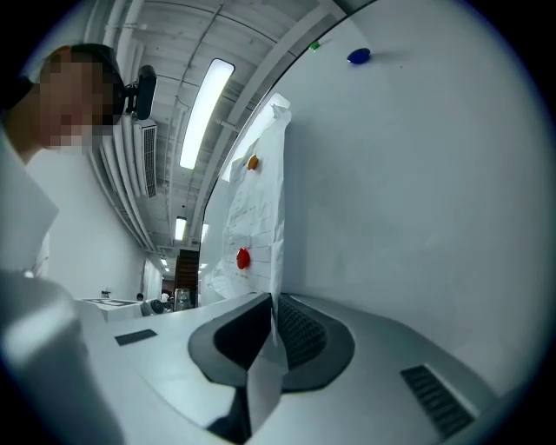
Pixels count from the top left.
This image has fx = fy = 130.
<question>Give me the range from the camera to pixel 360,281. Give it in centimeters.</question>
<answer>Approximately 6.7 cm.</answer>
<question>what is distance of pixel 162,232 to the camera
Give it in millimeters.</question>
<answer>Approximately 2827 mm.</answer>
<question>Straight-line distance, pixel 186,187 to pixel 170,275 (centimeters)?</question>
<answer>Approximately 428.8 cm.</answer>
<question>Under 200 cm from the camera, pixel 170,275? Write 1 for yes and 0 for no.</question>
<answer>0</answer>
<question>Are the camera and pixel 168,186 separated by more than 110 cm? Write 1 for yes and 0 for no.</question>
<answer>1</answer>
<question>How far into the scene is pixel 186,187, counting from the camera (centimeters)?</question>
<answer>Approximately 188.5 cm.</answer>
